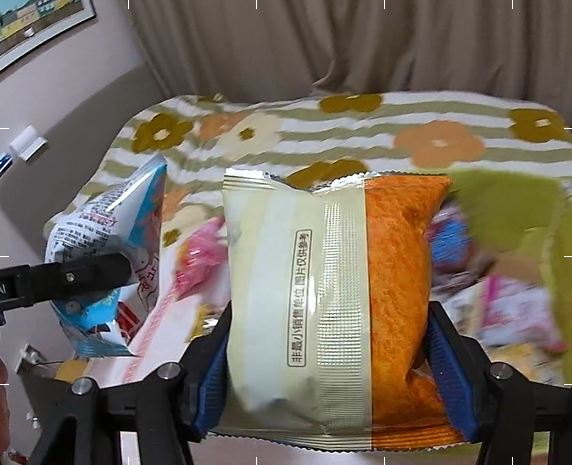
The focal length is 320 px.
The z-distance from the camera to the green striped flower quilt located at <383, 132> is 98 cm.
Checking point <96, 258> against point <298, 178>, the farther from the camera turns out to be point <298, 178>.
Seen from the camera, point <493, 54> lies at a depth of 97 cm.
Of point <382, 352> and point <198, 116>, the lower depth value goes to point <382, 352>.
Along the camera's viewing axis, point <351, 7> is 106 cm out.
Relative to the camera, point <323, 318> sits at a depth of 7 cm.
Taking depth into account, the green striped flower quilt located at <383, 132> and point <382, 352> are 103 cm apart.
